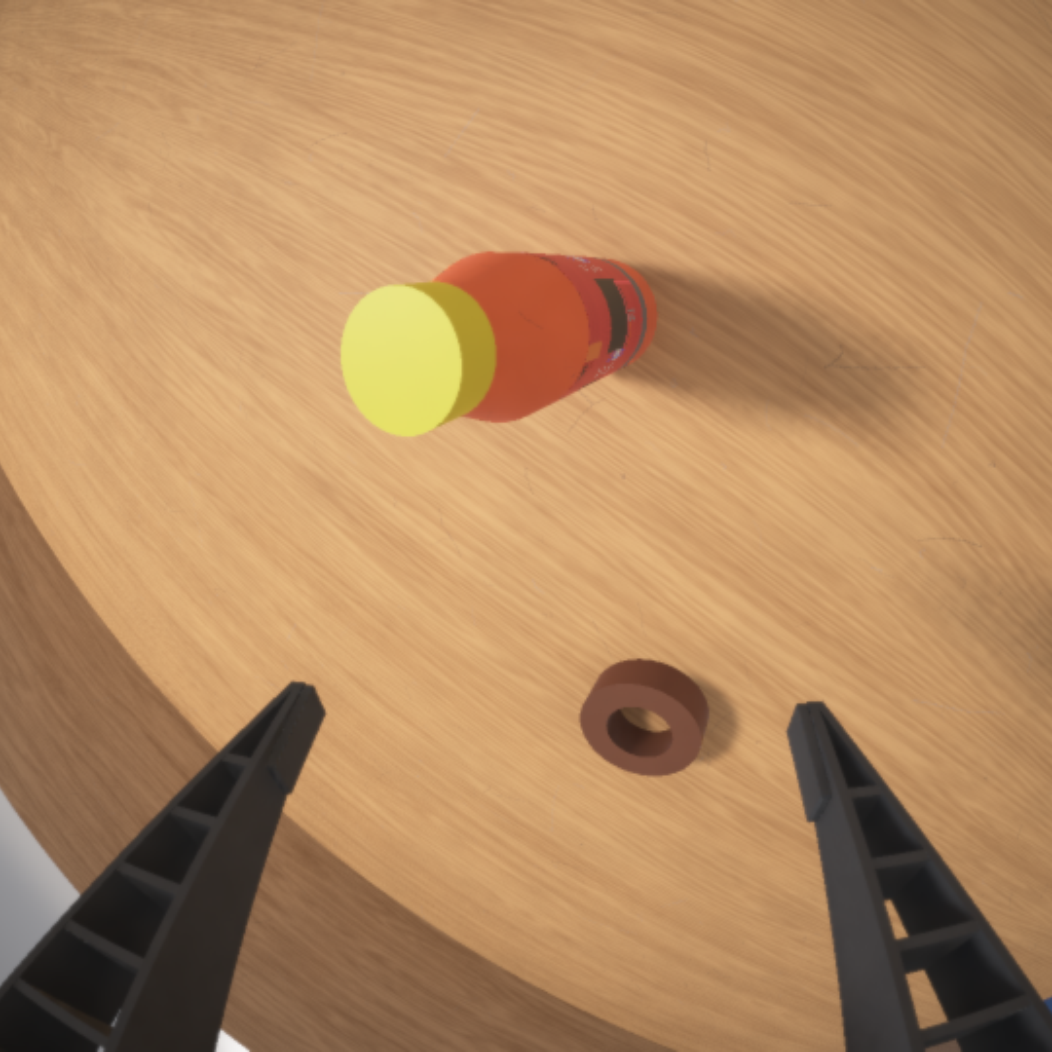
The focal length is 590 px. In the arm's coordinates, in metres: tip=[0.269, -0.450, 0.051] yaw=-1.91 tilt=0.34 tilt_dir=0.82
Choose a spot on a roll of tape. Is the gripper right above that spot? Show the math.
Roll of tape: pixel (653, 694)
Where the gripper would land: (702, 460)
Error right in the picture ≈ -0.009 m
Error up in the picture ≈ -0.101 m
Picture right, in the arm's axes = (cos(yaw), sin(yaw)) = (cos(-1.91), sin(-1.91)) = (-0.333, -0.943)
Picture up, in the arm's axes = (-sin(yaw), cos(yaw)) = (0.943, -0.333)
Move = error right × picture right + error up × picture up = -0.009 × (-0.333, -0.943) + (-0.101) × (0.943, -0.333) = (-0.092, 0.042) m
New position = tip + move = (0.269, -0.450) + (-0.092, 0.042) = (0.177, -0.408) m
Length of the move = √((-0.092)² + 0.042²) = 0.101 m
Lined up (within 0.02 m)? 0.101 ≥ 0.02, so no
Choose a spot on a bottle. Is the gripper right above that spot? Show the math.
Bottle: pixel (493, 338)
Where the gripper would land: (702, 460)
Error right in the picture ≈ -0.026 m
Error up in the picture ≈ 0.056 m
Picture right, in the arm's axes = (cos(yaw), sin(yaw)) = (cos(-1.91), sin(-1.91)) = (-0.333, -0.943)
Picture up, in the arm's axes = (-sin(yaw), cos(yaw)) = (0.943, -0.333)
Move = error right × picture right + error up × picture up = -0.026 × (-0.333, -0.943) + 0.056 × (0.943, -0.333) = (0.061, 0.006) m
New position = tip + move = (0.269, -0.450) + (0.061, 0.006) = (0.330, -0.444) m
Length of the move = √(0.061² + 0.006²) = 0.061 m
Lined up (within 0.02 m)? 0.061 ≥ 0.02, so no
